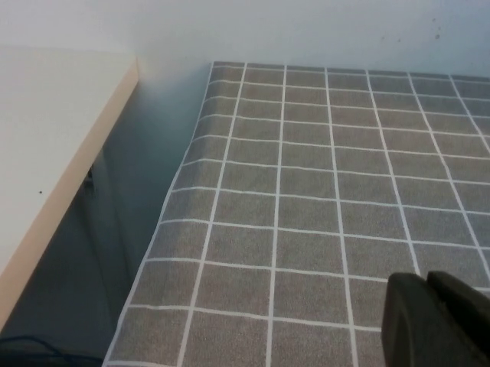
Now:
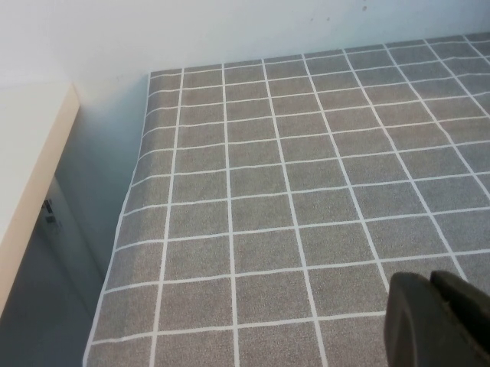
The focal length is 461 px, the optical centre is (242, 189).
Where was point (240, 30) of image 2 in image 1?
[310, 35]
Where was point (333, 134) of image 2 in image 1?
[389, 152]
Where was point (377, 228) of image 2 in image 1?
[423, 252]
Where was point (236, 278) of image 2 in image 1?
[277, 272]
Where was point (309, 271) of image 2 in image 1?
[350, 279]
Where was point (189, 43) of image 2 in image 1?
[257, 39]
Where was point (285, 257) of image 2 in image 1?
[328, 261]
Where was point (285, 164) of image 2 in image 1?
[337, 172]
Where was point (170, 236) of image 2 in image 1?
[215, 219]
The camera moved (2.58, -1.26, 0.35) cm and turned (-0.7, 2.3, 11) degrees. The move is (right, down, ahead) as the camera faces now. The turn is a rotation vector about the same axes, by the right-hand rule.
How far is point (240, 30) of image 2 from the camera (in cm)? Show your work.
Match in image 1: (310, 35)
Lens distortion: small
Without the rotation = (310, 35) rotated by (0.7, -2.3, -11) degrees = (260, 21)
Disparity in x = 260 − 240 = 20 px
Pixels from centre = 260 − 242 = 18 px
Depth = (focal length × move right − pixels from centre × move ahead) / disparity = (461 × 2.58 − 18 × 0.35) / 20 = (1189.38 − 6.3) / 20 = 1183.08 / 20 = 59.2 cm
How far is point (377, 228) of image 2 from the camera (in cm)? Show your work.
Match in image 1: (423, 252)
Lens distortion: small
Without the rotation = (423, 252) rotated by (0.7, -2.3, -11) degrees = (410, 212)
Disparity in x = 410 − 377 = 33 px
Pixels from centre = 410 − 242 = 168 px
Depth = (focal length × move right − pixels from centre × move ahead) / disparity = (461 × 2.58 − 168 × 0.35) / 33 = (1189.38 − 58.8) / 33 = 1130.58 / 33 = 34.3 cm
